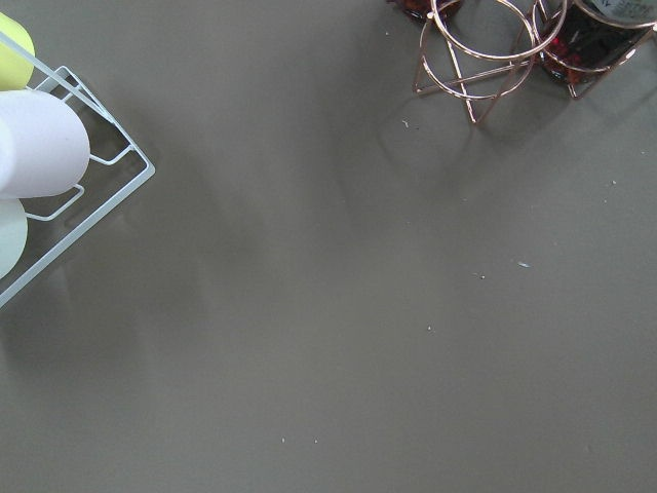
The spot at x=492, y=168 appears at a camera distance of 40.9 centimetres.
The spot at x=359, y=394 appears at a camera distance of 39.2 centimetres.
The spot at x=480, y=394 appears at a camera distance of 38.6 centimetres.
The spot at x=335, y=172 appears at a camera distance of 41.7 centimetres.
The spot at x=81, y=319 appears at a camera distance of 41.5 centimetres.
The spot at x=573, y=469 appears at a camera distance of 37.5 centimetres.
